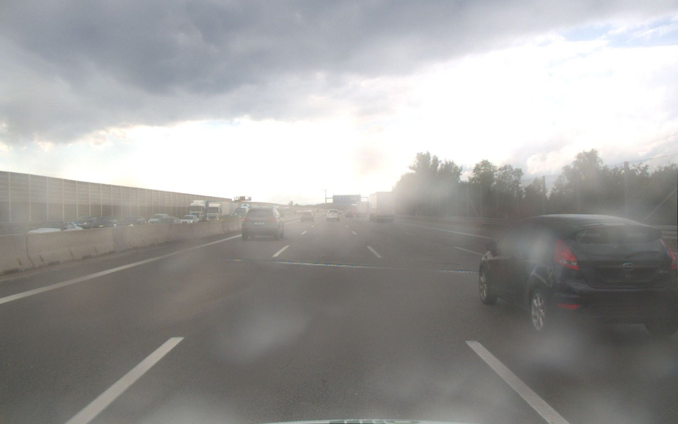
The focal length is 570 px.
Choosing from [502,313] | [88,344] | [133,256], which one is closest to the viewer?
[88,344]

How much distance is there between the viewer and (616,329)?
5317mm

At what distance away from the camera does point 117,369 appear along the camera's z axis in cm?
546

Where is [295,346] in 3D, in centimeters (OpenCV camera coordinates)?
(-57, 150, 652)

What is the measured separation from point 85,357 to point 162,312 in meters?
2.65

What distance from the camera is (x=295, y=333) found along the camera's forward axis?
720cm

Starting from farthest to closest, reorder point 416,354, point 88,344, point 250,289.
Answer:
point 250,289, point 88,344, point 416,354

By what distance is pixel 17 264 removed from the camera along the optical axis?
517 inches

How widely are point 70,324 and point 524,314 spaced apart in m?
6.31

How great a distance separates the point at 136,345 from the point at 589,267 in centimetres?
496

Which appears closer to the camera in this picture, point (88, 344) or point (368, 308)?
point (88, 344)

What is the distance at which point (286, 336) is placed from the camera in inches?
274

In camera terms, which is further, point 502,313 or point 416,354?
point 502,313

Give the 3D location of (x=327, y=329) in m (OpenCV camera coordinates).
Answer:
(-0.22, 1.49, 7.42)

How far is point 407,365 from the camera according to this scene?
18.7 ft

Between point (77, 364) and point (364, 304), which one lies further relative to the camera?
point (364, 304)

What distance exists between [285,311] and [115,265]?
30.1ft

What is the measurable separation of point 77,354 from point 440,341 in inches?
159

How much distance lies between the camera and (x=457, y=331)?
735cm

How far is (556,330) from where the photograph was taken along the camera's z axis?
7.39m

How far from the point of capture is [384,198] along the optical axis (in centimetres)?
7623

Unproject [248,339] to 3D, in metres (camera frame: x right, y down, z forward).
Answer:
(-1.15, 1.48, 6.81)

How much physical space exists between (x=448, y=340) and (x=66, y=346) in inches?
174
